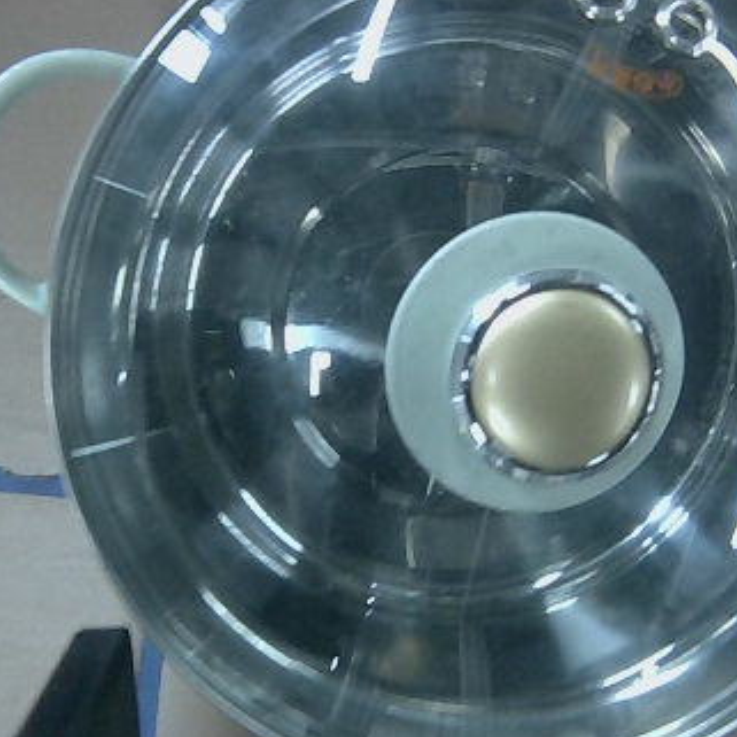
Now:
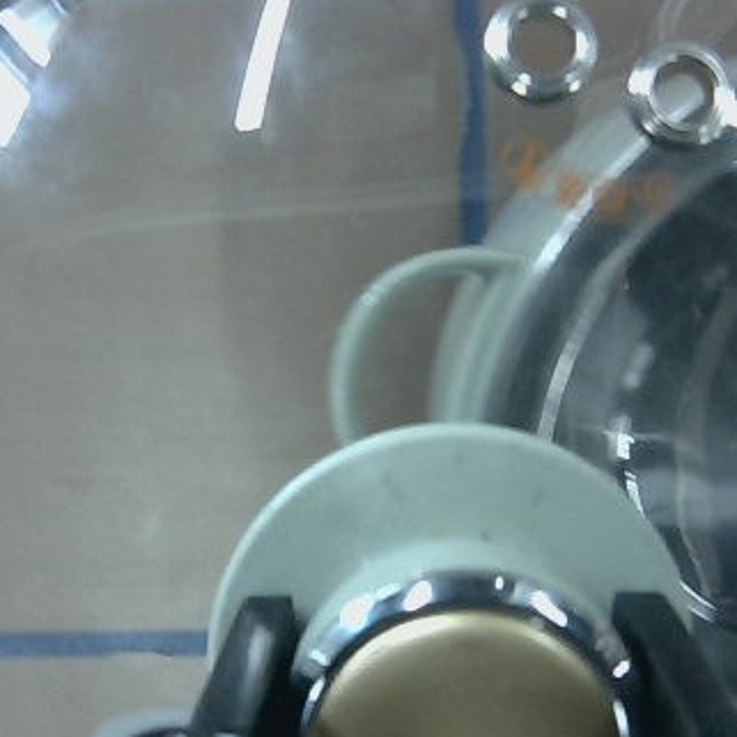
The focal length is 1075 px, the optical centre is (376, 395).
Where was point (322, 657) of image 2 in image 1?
moved
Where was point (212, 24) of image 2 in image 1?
out of view
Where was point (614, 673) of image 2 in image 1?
moved
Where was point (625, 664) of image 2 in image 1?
moved
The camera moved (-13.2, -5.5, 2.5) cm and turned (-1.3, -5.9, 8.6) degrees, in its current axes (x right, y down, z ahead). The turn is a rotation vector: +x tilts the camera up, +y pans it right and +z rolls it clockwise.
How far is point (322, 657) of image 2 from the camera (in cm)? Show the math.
Same point in image 1: it moved, so can't triangulate
Depth ≈ 12.5 cm
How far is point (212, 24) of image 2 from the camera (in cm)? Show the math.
Same point in image 1: out of view, so can't triangulate
Depth ≈ 37.1 cm
